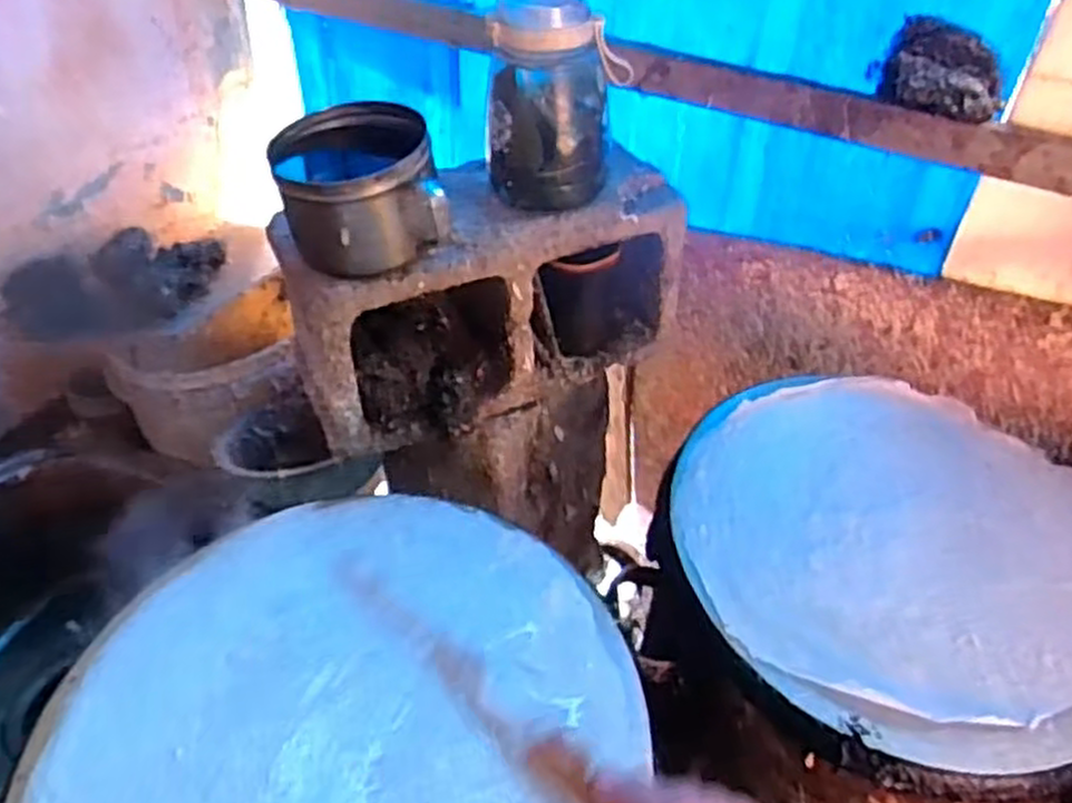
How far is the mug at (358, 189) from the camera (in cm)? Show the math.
Edge pixels: (336, 106), (387, 273)
Real size ≈ 14.7 cm
Size in the image = √((387 - 336)² + (273 - 106)²) = 175 px
Focal length ≈ 830 px
Depth = focal length · real size / size in the image = 830 · 14.7 / 175 = 69.7 cm
